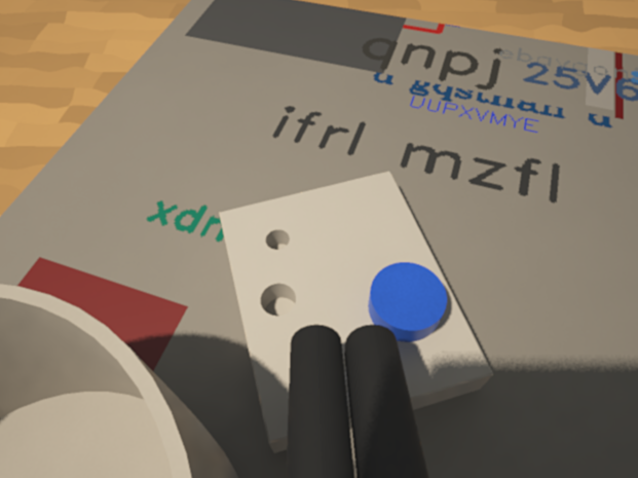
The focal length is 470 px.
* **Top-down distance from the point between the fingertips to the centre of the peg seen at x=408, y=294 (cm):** 2.9 cm
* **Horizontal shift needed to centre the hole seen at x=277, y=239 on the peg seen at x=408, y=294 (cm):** 4.8 cm
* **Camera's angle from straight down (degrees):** 33 deg
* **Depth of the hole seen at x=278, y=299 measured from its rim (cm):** 1.0 cm
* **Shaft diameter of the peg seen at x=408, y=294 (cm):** 2.2 cm
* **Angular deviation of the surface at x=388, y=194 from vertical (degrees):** 90 deg
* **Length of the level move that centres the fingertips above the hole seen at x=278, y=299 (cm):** 3.0 cm
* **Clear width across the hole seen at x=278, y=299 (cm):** 1.1 cm
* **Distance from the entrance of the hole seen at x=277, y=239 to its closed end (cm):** 0.9 cm
